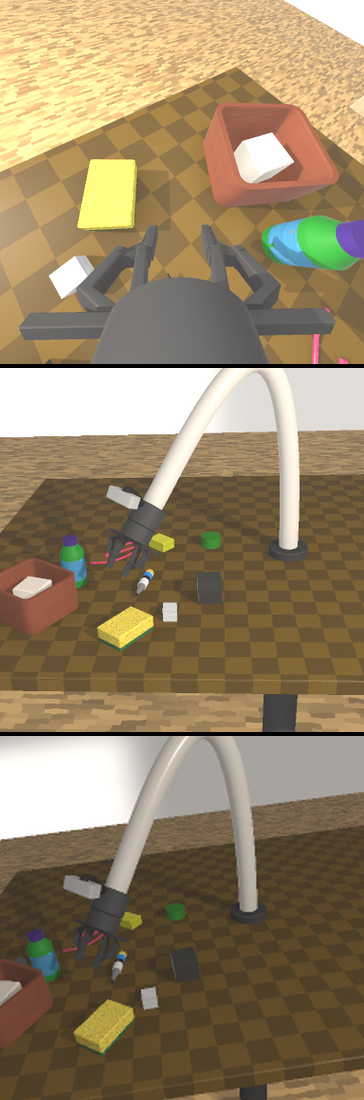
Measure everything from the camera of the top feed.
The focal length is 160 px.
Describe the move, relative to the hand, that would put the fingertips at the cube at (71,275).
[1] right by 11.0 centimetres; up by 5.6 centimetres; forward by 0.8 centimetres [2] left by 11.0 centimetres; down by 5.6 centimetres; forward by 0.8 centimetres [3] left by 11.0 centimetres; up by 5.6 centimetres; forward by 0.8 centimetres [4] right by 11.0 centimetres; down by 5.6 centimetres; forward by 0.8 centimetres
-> [2]
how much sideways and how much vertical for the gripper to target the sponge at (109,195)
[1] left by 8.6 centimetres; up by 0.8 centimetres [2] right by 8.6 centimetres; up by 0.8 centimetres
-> [1]
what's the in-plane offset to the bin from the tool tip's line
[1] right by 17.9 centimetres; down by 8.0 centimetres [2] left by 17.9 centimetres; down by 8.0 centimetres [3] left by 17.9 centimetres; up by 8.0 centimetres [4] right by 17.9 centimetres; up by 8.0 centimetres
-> [4]
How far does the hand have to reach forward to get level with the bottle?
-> 0.5 centimetres.
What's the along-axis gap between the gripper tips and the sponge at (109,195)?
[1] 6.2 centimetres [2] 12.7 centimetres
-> [1]
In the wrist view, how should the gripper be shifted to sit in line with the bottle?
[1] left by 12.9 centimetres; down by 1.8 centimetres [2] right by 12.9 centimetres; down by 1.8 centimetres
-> [2]
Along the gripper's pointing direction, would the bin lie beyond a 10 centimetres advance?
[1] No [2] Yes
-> [2]
